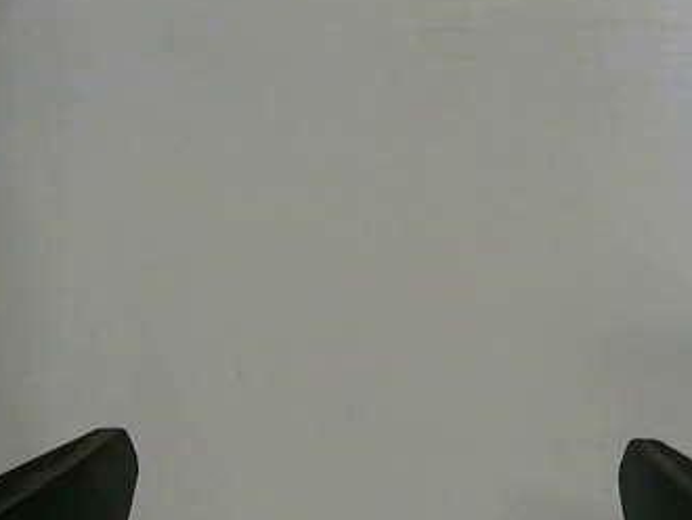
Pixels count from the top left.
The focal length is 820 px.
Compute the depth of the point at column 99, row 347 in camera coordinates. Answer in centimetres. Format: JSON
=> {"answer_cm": 56.3}
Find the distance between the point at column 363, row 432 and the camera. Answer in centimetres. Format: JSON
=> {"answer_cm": 40.6}
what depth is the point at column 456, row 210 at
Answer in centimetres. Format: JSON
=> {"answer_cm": 37.0}
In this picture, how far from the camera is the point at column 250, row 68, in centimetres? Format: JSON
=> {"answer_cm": 46.0}
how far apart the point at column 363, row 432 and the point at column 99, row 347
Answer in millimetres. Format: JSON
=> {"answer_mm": 236}
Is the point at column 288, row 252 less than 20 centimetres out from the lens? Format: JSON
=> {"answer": false}
